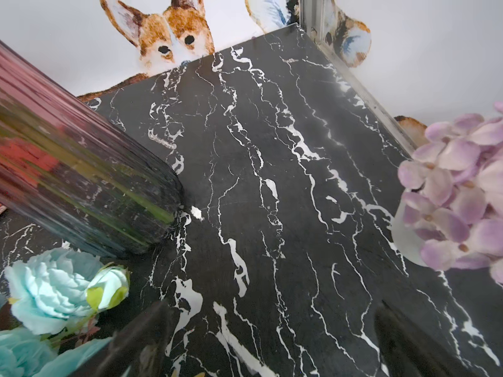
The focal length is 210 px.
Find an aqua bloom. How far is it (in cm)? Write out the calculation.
Position in the image: (49, 281)
Edge pixels: (45, 251), (70, 326)
Size in pixels = sqrt((70 - 45)**2 + (326 - 251)**2) = 79 px
True size ~ 5.9 cm
Distance from the camera = focal length * true size / size in pixels = 210 * 5.9 / 79 = 15.7 cm
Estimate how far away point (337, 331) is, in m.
0.168
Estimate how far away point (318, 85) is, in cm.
29.7
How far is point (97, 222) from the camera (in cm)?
16.5
